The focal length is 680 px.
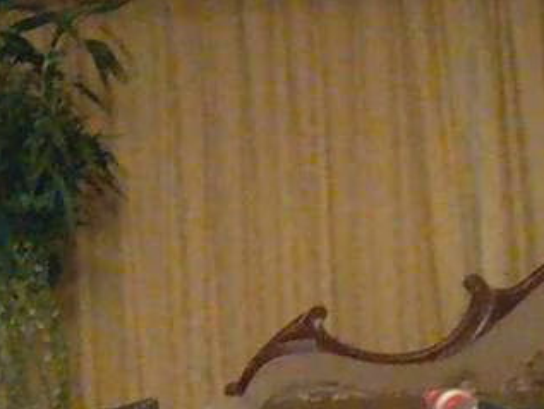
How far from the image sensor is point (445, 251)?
2.881 meters

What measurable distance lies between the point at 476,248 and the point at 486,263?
0.259 ft

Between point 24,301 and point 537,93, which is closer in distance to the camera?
point 24,301

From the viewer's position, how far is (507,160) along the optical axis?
289.6 cm

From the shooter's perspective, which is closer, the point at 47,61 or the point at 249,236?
the point at 47,61

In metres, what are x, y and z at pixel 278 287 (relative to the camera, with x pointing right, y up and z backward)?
(0.031, -0.365, -2.927)

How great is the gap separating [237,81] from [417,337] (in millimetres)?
1361

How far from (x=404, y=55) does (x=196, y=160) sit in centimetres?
101.0

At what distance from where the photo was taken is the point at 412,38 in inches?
116.96

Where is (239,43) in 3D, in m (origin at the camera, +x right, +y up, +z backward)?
(-0.141, 0.698, -3.017)

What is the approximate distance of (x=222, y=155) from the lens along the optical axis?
2.980 m

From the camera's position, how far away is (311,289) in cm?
291.7

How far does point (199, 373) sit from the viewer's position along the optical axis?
9.603ft

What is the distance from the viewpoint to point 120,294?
2.957m

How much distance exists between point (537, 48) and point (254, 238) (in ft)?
4.834

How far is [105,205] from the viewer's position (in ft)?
9.816

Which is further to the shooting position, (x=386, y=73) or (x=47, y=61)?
(x=386, y=73)

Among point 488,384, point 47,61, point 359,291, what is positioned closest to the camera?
point 488,384

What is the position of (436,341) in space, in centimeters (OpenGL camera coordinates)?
(71.1, -58.9, -286.0)

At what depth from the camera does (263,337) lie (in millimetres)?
2897

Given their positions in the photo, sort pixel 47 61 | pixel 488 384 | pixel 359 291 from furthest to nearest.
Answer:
1. pixel 359 291
2. pixel 47 61
3. pixel 488 384

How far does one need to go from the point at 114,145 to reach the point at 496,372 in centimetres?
184.2

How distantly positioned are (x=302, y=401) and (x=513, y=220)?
1.965 meters
